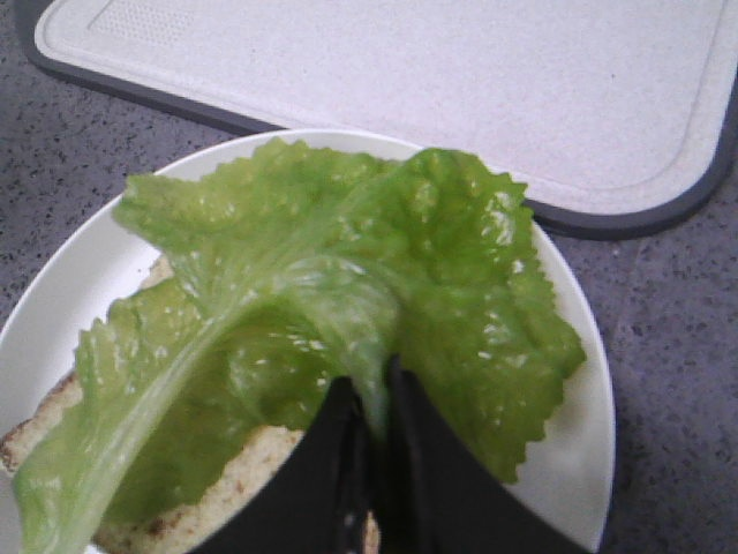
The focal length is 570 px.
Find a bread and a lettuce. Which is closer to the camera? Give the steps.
Bread: at (180, 528), depth ≈ 14.9 cm
Lettuce: at (321, 262), depth ≈ 12.8 cm
Comparison: 12.8 < 14.9
Closer: lettuce
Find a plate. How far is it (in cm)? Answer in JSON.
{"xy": [104, 262], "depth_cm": 20.4}
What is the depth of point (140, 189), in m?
0.15
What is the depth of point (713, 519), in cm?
15.2
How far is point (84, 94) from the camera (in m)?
0.27
